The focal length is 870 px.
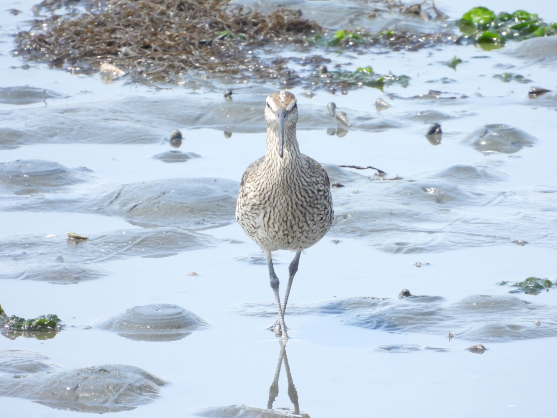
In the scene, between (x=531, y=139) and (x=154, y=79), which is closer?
(x=531, y=139)

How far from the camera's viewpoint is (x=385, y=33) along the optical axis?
1619cm

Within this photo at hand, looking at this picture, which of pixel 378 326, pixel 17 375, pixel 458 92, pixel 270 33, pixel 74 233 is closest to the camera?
pixel 17 375

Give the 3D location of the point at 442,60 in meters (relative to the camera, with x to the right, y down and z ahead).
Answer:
(2.85, -2.60, 15.20)

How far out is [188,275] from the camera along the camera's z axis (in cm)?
759

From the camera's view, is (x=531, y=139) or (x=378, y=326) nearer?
(x=378, y=326)

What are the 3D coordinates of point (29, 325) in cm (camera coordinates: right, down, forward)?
(-183, 86, 640)

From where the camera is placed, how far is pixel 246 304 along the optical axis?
7211mm

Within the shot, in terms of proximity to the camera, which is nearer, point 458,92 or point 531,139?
point 531,139

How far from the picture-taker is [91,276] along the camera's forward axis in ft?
24.4

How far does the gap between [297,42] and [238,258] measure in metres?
8.48

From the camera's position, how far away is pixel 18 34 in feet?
51.4

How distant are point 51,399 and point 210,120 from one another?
6.93m

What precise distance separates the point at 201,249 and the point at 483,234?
2722 mm

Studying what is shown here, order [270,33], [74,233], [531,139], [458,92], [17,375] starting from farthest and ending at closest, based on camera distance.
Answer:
[270,33]
[458,92]
[531,139]
[74,233]
[17,375]

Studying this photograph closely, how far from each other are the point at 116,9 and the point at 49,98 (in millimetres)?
3758

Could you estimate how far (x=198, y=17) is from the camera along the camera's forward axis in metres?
15.5

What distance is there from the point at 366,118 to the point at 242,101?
1.74 metres

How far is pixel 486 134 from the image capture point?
11.0 meters

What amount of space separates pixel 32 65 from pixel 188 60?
265cm

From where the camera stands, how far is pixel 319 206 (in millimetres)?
6770

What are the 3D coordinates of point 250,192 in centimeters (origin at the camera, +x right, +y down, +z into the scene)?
(-21, -13, 678)

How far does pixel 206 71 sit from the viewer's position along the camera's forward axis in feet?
45.5
